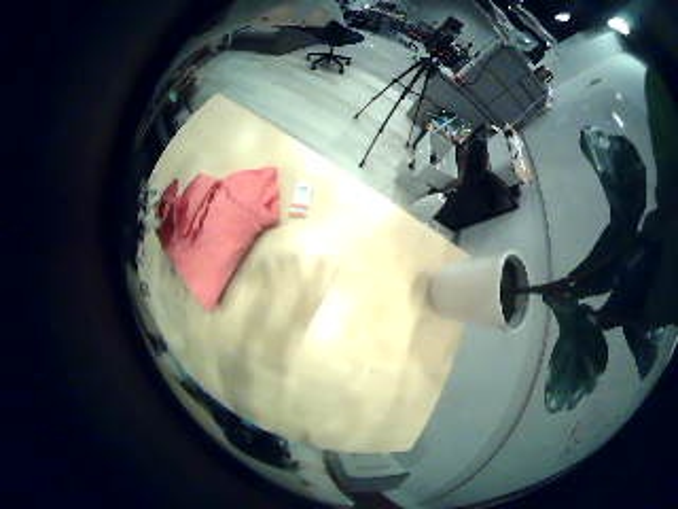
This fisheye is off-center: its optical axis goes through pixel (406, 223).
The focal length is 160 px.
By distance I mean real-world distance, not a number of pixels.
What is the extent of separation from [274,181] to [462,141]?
162.0 cm

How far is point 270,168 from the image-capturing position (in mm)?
290

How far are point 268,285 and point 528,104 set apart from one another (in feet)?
7.326

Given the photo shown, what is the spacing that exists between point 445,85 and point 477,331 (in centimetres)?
215.9

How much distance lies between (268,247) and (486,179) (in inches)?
43.23

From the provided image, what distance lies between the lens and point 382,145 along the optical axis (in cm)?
147.7

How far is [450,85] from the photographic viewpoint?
1294 millimetres

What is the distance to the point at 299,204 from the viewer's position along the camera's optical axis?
0.319m

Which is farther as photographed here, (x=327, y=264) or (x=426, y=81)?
(x=426, y=81)

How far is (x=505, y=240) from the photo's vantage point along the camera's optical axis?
1.006m

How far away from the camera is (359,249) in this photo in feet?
1.190

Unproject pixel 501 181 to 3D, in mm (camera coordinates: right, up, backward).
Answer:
(611, 279, -923)

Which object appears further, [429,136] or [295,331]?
[429,136]

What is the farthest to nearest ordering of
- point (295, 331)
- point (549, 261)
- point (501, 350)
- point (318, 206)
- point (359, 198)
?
point (549, 261)
point (501, 350)
point (359, 198)
point (318, 206)
point (295, 331)

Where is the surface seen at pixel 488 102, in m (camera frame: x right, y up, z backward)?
(0.862, 1.287, -1.303)

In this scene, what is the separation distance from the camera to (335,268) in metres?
0.325

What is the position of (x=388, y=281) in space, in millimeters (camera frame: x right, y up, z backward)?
(-45, -139, -376)

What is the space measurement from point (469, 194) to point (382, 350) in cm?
106.5

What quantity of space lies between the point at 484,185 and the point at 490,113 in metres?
1.108

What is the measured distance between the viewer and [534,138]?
43.76 inches

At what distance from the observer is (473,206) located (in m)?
1.180

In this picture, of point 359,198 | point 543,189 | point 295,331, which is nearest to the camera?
point 295,331

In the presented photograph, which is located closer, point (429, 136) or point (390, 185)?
point (429, 136)
